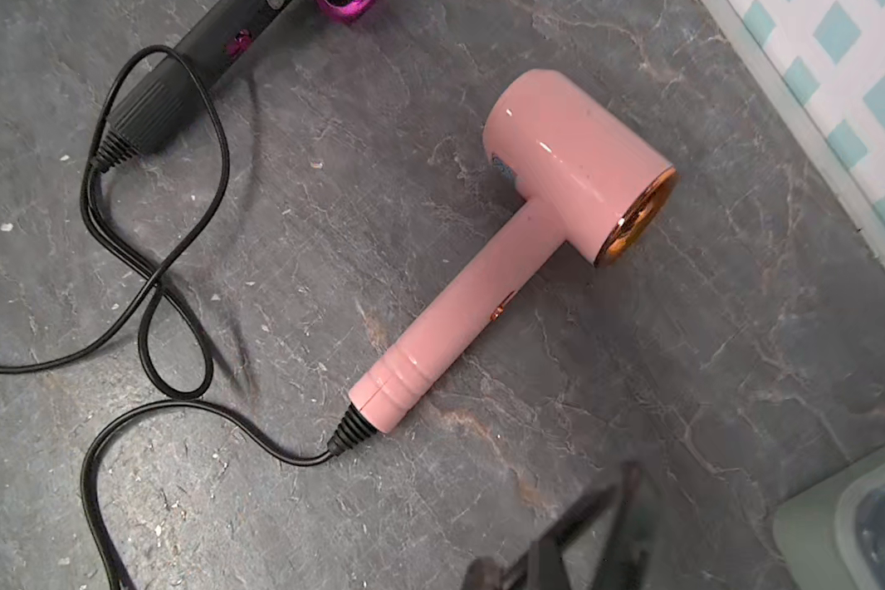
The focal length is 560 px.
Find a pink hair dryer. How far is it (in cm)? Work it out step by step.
Pixel: (593, 182)
Endpoints: (364, 418), (611, 115)
Size in pixels = sqrt((611 - 364)^2 + (418 - 115)^2) = 391 px
Physical size: about 22.3 cm
Distance = focal length * physical size / size in pixels = 560 * 22.3 / 391 = 31.9 cm
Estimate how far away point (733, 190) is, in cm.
39.9
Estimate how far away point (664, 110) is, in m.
0.42
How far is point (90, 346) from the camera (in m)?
0.36
